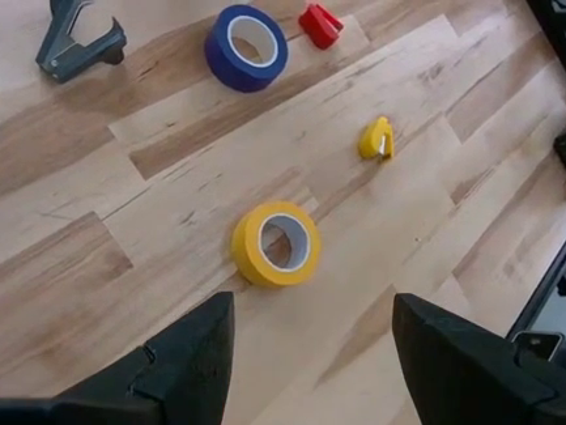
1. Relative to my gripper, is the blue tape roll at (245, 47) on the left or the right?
Left.
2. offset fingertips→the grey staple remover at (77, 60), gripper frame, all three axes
140 mm left, 71 mm up, 200 mm forward.
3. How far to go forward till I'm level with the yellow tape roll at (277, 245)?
214 mm.
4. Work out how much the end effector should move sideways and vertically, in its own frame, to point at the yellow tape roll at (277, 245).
9 mm left, 62 mm down.
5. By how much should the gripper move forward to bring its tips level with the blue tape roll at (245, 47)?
293 mm.
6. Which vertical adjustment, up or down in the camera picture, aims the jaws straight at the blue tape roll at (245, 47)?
Up.
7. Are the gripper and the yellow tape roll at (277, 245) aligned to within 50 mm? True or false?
False.
